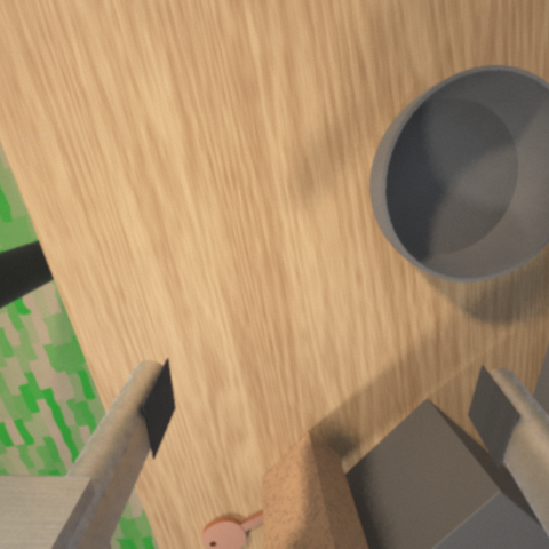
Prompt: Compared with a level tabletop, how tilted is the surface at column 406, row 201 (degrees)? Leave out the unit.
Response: 0

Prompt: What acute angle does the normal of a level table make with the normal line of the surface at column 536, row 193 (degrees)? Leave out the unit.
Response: 79

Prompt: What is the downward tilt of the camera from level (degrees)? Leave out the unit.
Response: 74

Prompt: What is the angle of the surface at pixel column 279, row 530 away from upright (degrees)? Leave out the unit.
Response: 0

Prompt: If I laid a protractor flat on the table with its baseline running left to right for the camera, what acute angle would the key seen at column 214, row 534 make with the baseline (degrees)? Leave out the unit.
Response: 27

